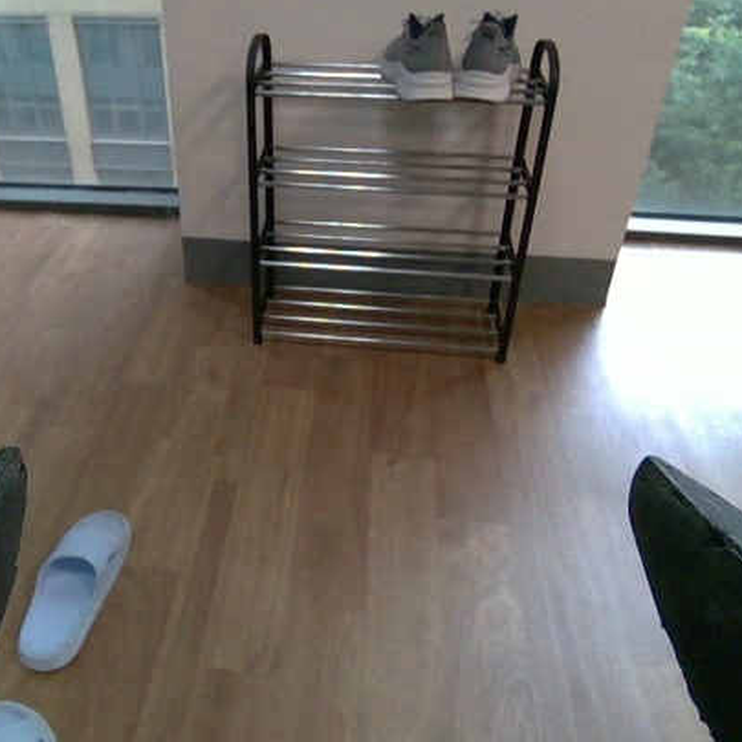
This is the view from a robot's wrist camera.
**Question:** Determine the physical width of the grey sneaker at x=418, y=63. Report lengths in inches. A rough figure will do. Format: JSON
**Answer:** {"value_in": 4}

